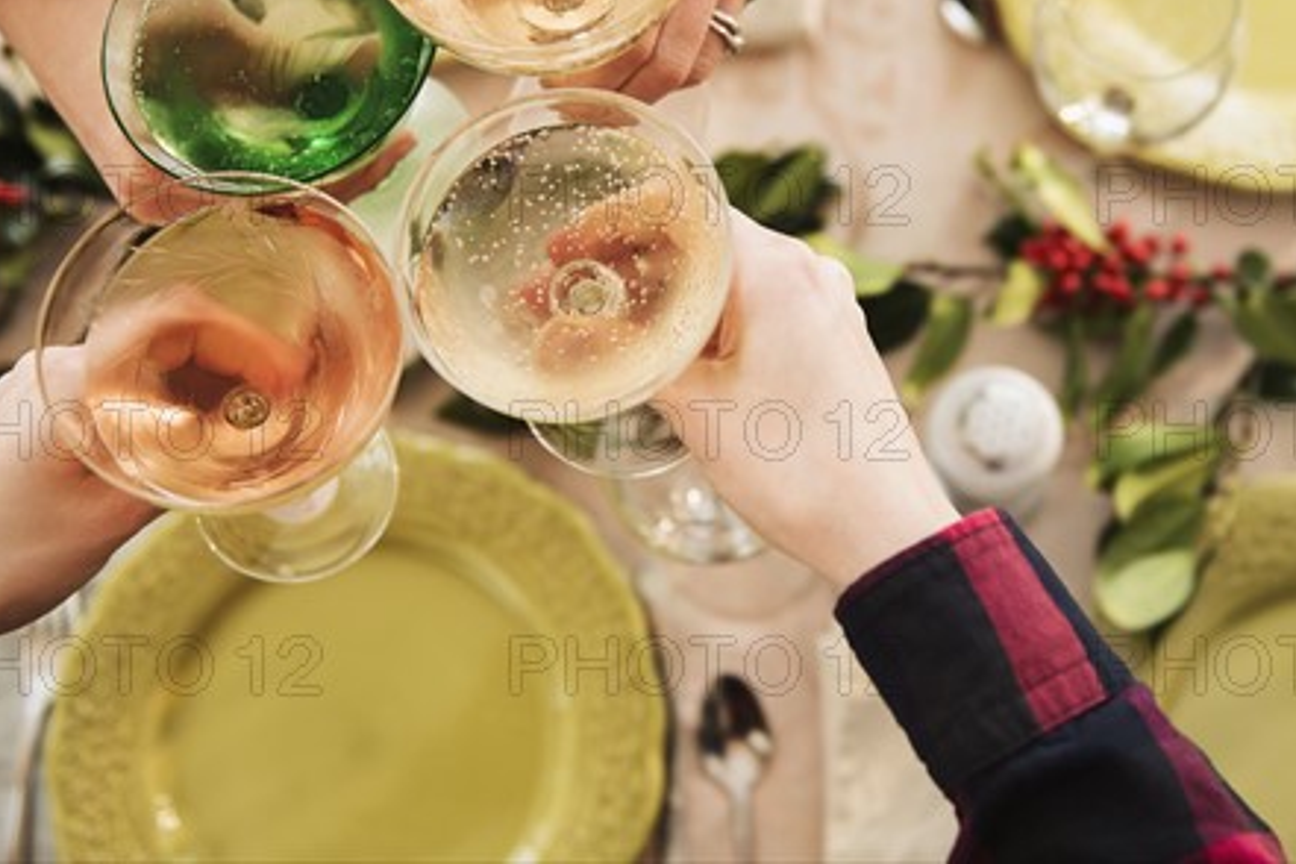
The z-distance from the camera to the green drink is 26 inches.
